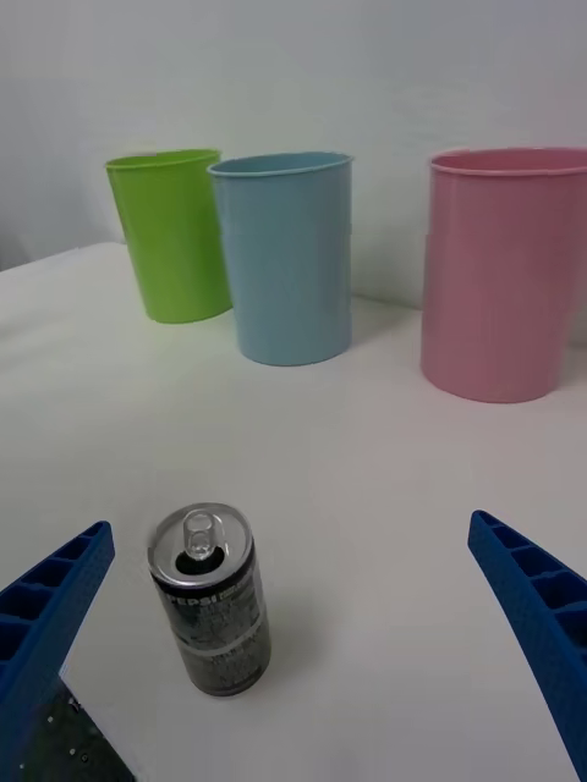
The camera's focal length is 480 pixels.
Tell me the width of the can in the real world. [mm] 51
